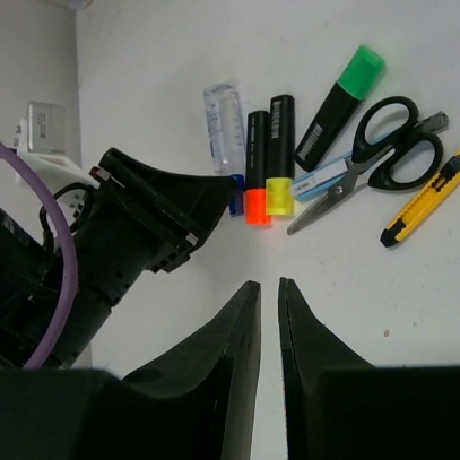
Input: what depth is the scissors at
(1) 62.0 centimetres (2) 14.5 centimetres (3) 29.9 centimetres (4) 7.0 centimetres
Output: 3
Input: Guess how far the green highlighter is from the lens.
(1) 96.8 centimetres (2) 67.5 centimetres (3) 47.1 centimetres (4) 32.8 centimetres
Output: 4
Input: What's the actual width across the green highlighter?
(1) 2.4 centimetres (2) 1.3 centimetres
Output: 1
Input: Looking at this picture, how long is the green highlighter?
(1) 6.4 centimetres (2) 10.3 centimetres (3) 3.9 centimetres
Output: 2
